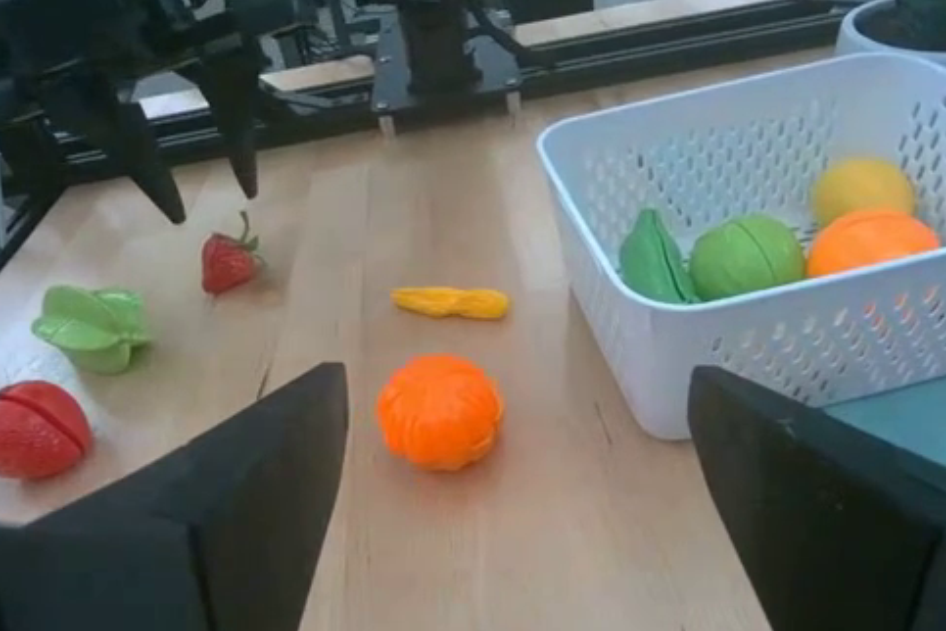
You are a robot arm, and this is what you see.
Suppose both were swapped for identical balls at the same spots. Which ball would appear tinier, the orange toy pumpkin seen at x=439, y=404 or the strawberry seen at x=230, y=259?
the strawberry
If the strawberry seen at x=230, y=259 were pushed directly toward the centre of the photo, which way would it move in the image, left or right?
right
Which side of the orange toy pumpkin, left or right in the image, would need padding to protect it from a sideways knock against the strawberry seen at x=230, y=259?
left
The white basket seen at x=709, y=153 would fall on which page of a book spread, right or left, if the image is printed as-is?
right
